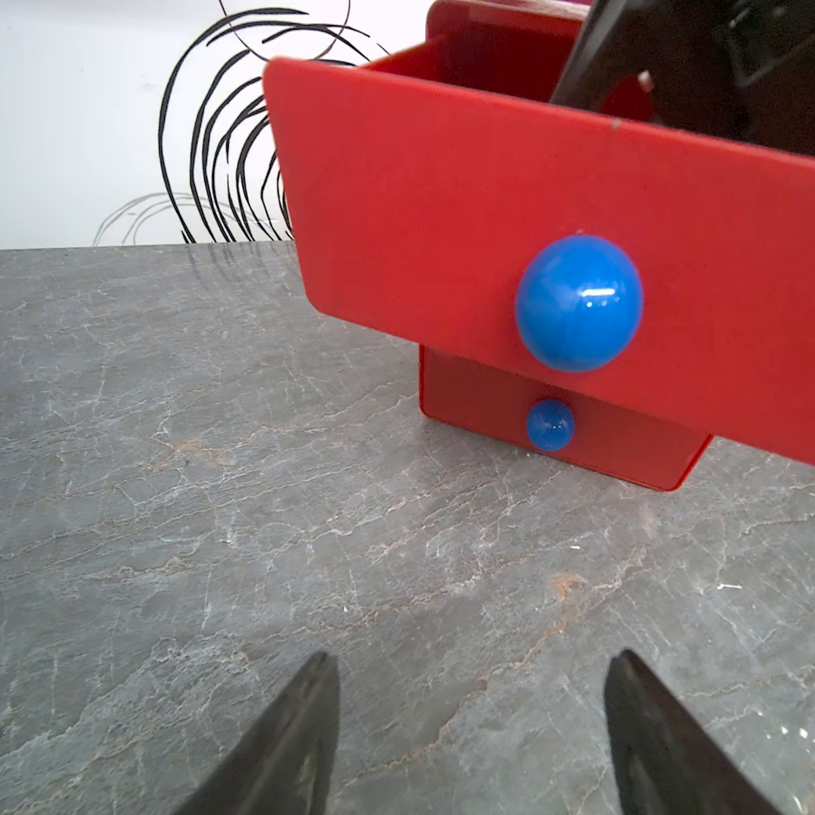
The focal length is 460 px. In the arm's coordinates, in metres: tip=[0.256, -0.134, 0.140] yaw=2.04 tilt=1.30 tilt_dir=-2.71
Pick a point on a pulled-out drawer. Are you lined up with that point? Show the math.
Pulled-out drawer: pixel (738, 282)
Spot straight below the gripper: (425, 804)
Error right in the image: about 0.054 m
Error up in the image: about 0.060 m
Image right, in the arm's axes = (cos(yaw), sin(yaw)) = (cos(2.04), sin(2.04)) = (-0.452, 0.892)
Image up, in the arm's axes = (-sin(yaw), cos(yaw)) = (-0.892, -0.452)
Move = error right * image right + error up * image up = 0.054 * (-0.452, 0.892) + 0.060 * (-0.892, -0.452) = (-0.078, 0.021) m
Target = tip + move = (0.256, -0.134) + (-0.078, 0.021) = (0.178, -0.113) m
Length of the move = sqrt((-0.078)^2 + 0.021^2) = 0.081 m
Lined up (within 0.02 m)? 0.081 >= 0.02, so no
